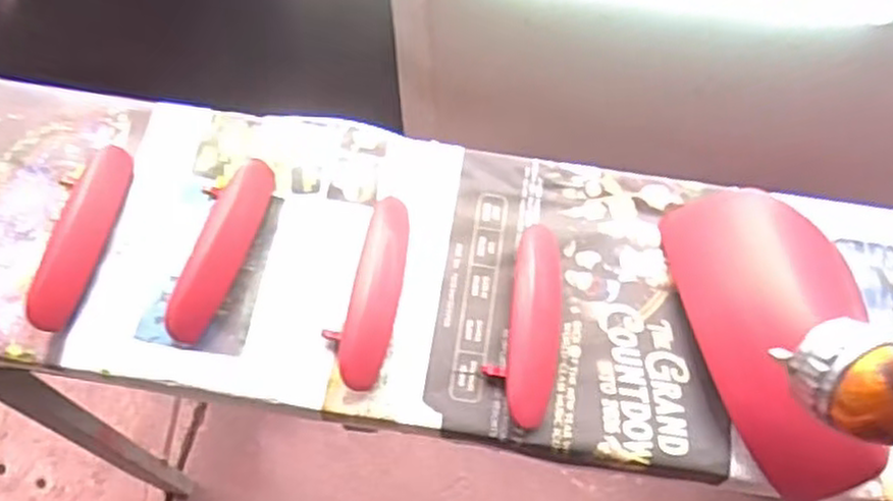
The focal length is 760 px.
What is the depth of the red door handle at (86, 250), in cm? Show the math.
Edges: (119, 147), (41, 330)
True span ~ 16.6 cm
Apparent span = sqrt((119 - 41)**2 + (330 - 147)**2) = 199 px
Distance = focal length * true span / apparent span = 760 * 16.6 / 199 = 63.4 cm
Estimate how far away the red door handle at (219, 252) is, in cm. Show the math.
Edges: (263, 161), (177, 343)
True span ~ 16.5 cm
Apparent span = sqrt((263 - 177)**2 + (343 - 161)**2) = 201 px
Distance = focal length * true span / apparent span = 760 * 16.5 / 201 = 62.4 cm
